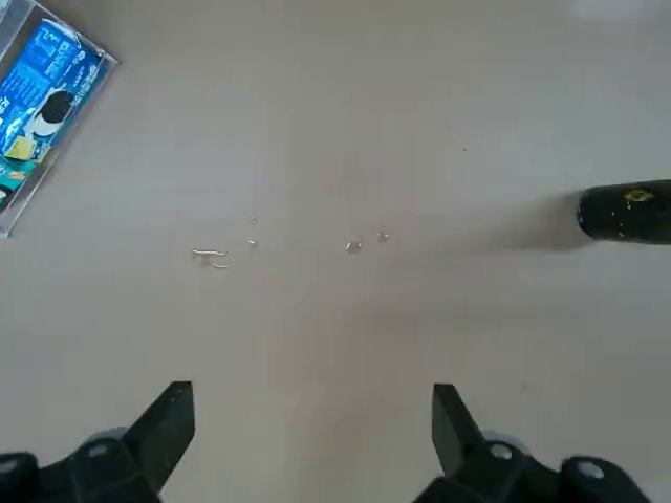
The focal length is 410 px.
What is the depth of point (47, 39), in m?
0.517
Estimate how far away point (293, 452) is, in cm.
65.8
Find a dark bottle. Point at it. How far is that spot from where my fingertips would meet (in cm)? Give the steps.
Where the fingertips would meet: at (315, 389), depth ≈ 15.6 cm
Dark bottle: at (630, 212), depth ≈ 53.2 cm
Forward = object depth - fingertip depth = 53.2 - 15.6 = 37.6 cm
Right of the fingertips ≈ 39.5 cm
Down from the fingertips ≈ -11.0 cm
Distance = √(forward² + right² + down²) = √(37.6² + 39.5² + (-11.0)²) = 55.6 cm
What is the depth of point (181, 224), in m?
0.613
